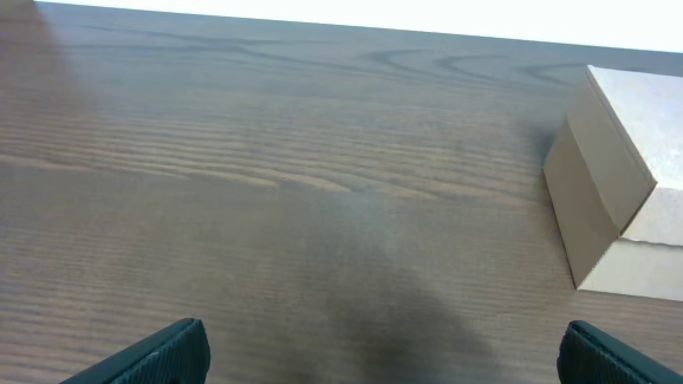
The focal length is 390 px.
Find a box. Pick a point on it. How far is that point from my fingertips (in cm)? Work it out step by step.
Where the fingertips would meet: at (377, 342), depth: about 9.5 cm
Box: at (650, 168), depth: about 19.9 cm
Ahead = object depth - fingertip depth = 19.9 - 9.5 = 10.4 cm
Right of the fingertips: about 14.1 cm
Down from the fingertips: about -5.4 cm
Total distance = sqrt(ahead^2 + right^2 + down^2) = sqrt(10.4^2 + 14.1^2 + (-5.4)^2) = 18.3 cm
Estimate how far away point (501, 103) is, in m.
0.436
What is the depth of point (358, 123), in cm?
39.1
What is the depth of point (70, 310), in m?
0.235
